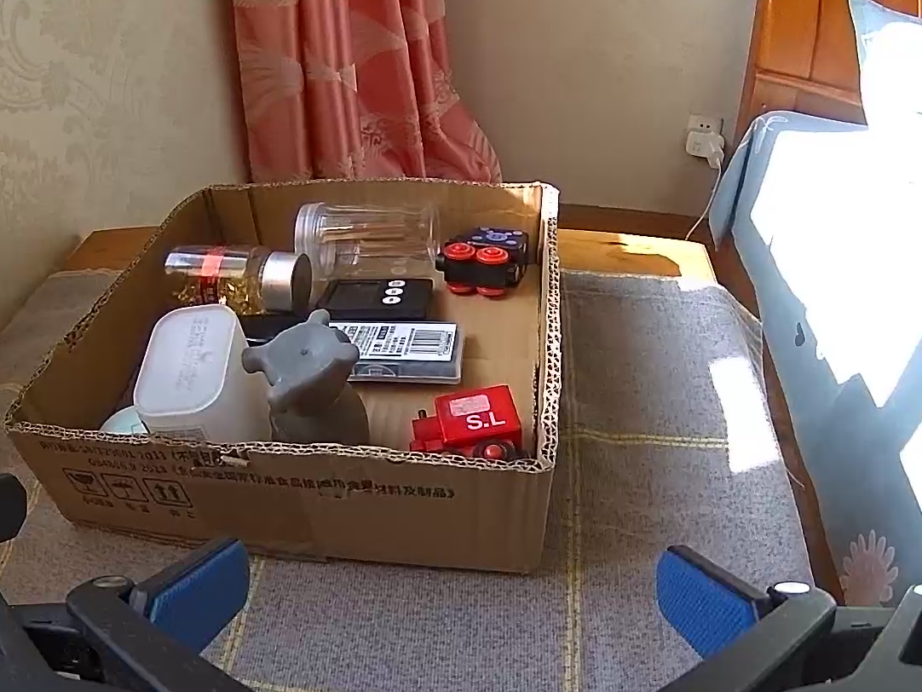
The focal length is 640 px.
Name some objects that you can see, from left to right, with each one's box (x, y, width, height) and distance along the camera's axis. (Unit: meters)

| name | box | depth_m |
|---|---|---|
| cardboard box | [5, 180, 556, 392] | 0.246 |
| white plastic container | [134, 304, 137, 139] | 0.242 |
| glass jar | [164, 246, 148, 70] | 0.371 |
| gray animal figurine | [242, 310, 127, 135] | 0.257 |
| clear plastic jar | [295, 203, 143, 82] | 0.400 |
| red toy train | [409, 384, 115, 76] | 0.287 |
| white power adapter | [685, 128, 39, 42] | 1.336 |

